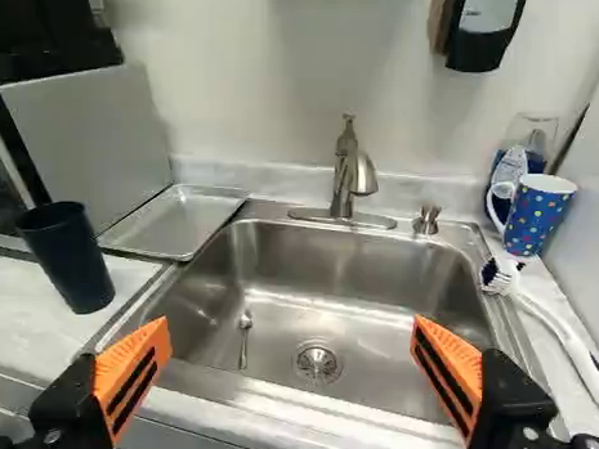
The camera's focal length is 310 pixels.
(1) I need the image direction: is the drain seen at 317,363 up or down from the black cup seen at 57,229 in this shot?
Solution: Down.
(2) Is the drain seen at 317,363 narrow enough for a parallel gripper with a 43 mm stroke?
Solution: No.
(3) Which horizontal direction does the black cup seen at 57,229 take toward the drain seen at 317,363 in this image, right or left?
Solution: Right.
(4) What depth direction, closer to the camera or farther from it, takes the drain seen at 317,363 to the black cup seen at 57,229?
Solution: Closer.
